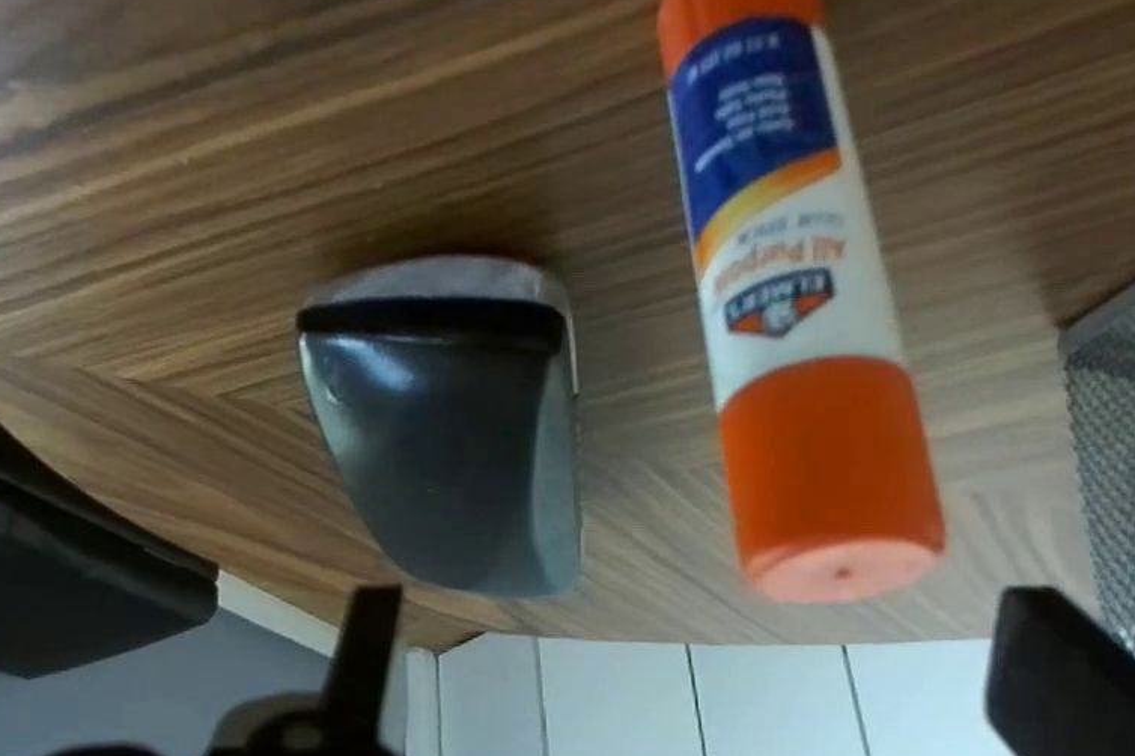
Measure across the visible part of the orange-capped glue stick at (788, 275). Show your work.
Actual size ≈ 2.7 cm
Edge pixels: (699, 295), (880, 256)
Apparent size = √((880 - 699)² + (295 - 256)²) = 185 px
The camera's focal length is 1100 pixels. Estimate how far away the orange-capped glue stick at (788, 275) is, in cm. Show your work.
Depth = focal length × actual size / apparent size = 1100 × 2.7 / 185 = 16.1 cm
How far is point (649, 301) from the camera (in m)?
0.274
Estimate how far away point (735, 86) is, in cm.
17.4
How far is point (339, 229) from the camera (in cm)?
24.3
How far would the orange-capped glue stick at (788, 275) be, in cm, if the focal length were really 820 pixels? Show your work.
Depth = focal length × actual size / apparent size = 820 × 2.7 / 185 = 12.0 cm
